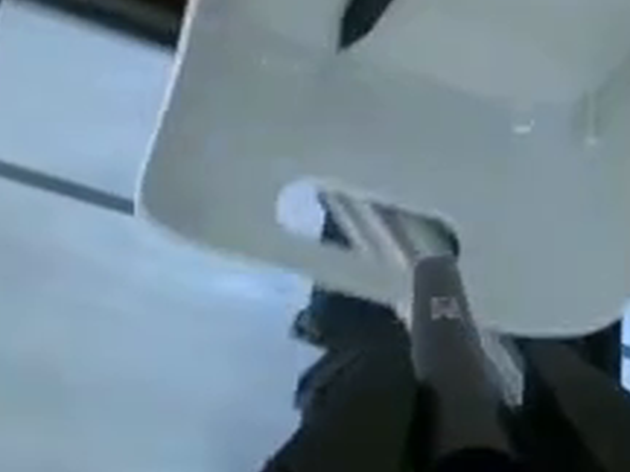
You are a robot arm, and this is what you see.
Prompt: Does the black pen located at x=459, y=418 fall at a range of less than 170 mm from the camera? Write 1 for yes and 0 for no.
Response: 1

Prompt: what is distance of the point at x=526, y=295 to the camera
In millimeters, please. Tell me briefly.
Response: 284 mm.

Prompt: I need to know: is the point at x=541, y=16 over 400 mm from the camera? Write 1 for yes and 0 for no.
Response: 0

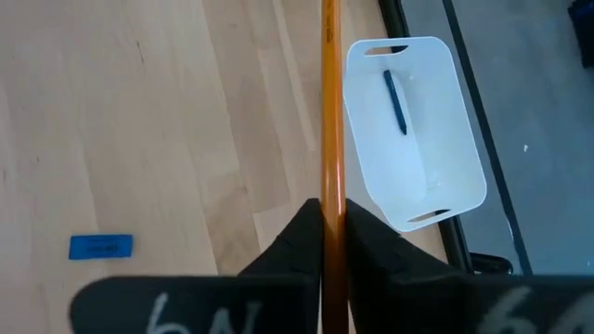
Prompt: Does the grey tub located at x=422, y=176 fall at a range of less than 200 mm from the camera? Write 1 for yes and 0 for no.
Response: 0

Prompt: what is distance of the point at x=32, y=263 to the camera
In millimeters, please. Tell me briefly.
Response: 253 mm.

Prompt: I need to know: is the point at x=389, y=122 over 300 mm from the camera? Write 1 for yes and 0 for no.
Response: 1

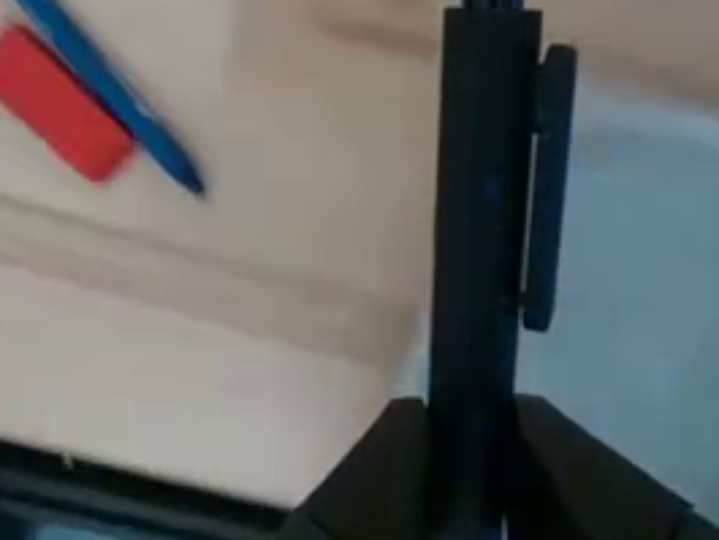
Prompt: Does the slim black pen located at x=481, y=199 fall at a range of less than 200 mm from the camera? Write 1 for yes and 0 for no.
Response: 1

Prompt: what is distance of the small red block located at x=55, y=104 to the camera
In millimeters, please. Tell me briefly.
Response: 258 mm.

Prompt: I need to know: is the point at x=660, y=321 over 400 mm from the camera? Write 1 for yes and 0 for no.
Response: 0

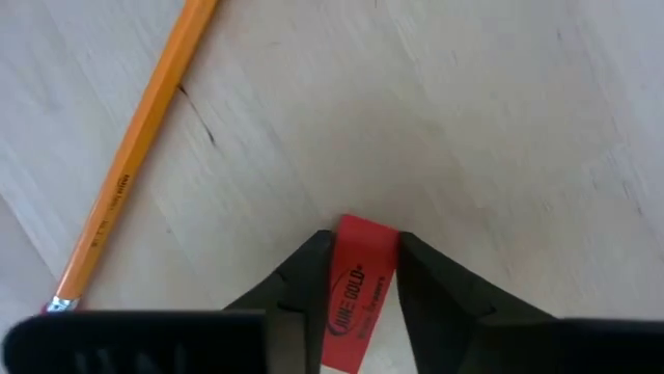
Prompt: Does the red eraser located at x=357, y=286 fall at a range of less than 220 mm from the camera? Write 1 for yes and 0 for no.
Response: 1

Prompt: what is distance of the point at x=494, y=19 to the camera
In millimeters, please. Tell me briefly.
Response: 86 mm.

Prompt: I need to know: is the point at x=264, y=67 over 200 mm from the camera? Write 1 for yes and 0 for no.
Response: 0

